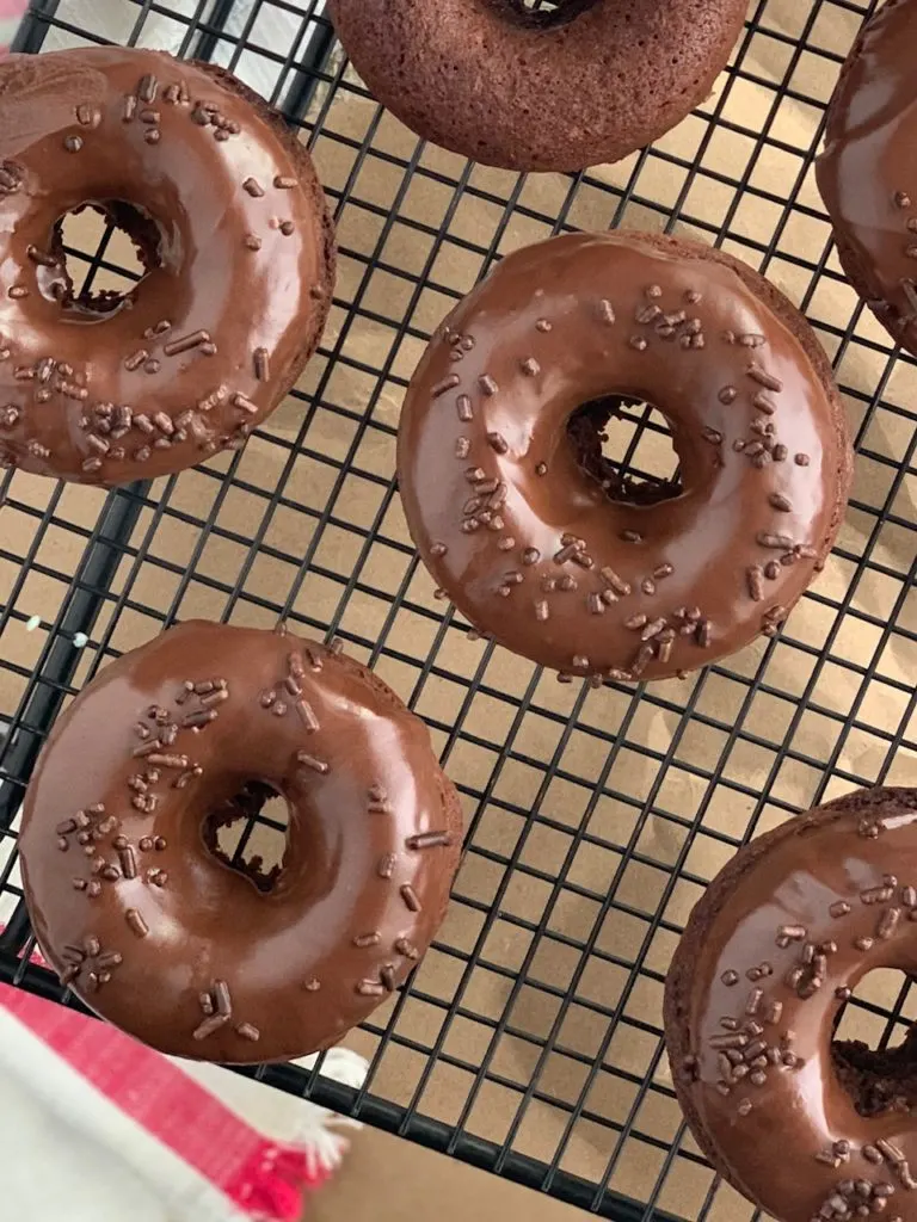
1. To pick up the chocolate donut seen at [574, 505], how wide is it across? Tell me briefly.
Looks like 7.8 centimeters.
